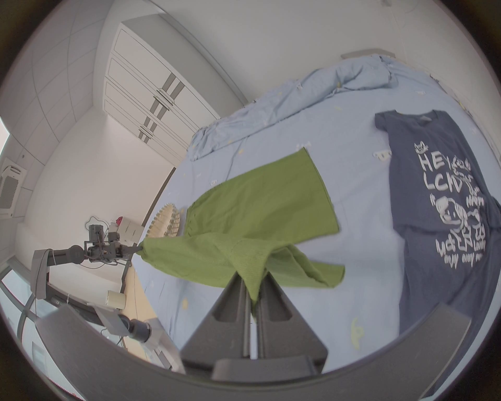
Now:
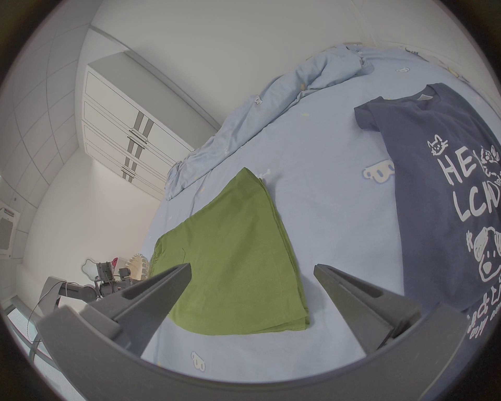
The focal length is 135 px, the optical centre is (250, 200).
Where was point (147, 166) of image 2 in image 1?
[167, 127]
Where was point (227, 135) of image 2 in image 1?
[268, 109]
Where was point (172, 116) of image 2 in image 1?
[203, 82]
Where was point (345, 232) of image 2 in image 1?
[359, 182]
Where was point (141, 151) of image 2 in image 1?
[165, 112]
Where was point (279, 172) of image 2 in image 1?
[317, 145]
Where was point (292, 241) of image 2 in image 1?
[327, 184]
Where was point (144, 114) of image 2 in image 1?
[176, 76]
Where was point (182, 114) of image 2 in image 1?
[212, 81]
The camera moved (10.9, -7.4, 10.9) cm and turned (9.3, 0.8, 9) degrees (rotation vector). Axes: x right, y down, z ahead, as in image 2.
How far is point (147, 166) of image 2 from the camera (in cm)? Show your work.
Same point in image 1: (167, 127)
Lens distortion: too large to triangulate
Estimated depth ≈ 143.2 cm
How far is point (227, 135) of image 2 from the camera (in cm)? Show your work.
Same point in image 1: (268, 109)
Lens distortion: too large to triangulate
Estimated depth ≈ 52.4 cm
